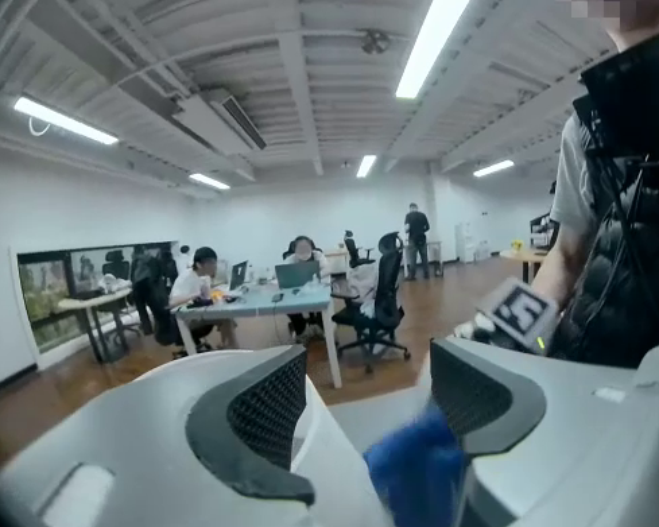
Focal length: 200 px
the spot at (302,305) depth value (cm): 137.1
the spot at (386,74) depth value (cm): 170.4
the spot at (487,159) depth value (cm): 378.6
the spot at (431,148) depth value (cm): 378.9
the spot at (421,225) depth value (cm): 362.9
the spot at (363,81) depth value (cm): 185.3
